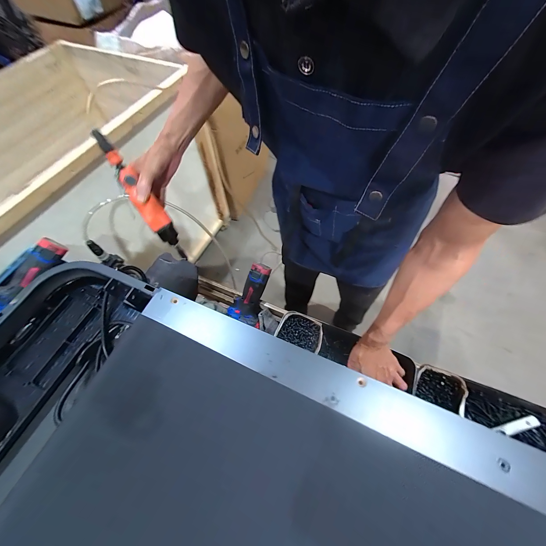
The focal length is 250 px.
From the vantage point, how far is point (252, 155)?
141.2 centimetres

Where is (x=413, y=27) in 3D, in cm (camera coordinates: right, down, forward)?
(8.6, -15.1, 15.4)

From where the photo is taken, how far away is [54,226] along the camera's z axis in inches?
26.50

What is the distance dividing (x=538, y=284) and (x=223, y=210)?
1.80 m

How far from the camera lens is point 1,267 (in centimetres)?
62.3

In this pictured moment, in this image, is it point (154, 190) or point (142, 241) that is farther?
point (142, 241)

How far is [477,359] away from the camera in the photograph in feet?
4.02

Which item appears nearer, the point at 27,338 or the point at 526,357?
the point at 27,338

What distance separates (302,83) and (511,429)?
737mm

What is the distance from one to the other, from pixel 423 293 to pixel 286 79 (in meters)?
0.34

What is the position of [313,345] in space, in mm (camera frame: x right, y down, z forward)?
(96, 170, 601)

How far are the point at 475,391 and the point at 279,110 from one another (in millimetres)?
675

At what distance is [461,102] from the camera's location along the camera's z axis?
182 mm

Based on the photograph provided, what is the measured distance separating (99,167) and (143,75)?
2.051 ft

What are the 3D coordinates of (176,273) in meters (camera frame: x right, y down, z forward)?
(-0.171, -0.001, 0.453)

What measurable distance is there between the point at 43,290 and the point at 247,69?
16.25 inches

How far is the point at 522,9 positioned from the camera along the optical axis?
0.450 ft

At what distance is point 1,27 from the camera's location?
0.97 m

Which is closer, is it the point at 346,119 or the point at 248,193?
the point at 346,119

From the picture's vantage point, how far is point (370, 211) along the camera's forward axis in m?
0.29

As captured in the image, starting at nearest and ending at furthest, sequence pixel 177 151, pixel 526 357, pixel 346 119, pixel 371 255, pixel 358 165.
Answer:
pixel 346 119 → pixel 358 165 → pixel 177 151 → pixel 371 255 → pixel 526 357

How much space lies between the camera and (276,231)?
5.385ft

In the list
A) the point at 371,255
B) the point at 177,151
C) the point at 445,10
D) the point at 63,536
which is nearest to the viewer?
the point at 445,10
